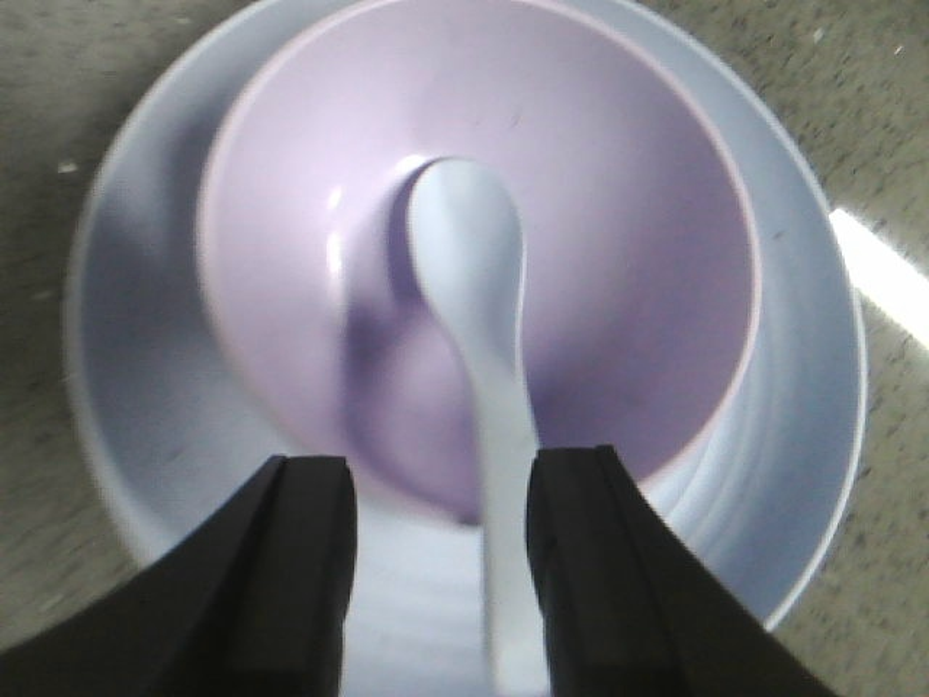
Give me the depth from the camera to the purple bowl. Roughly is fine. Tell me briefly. 20 cm from the camera.
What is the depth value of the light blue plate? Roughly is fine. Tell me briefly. I'd estimate 19 cm.
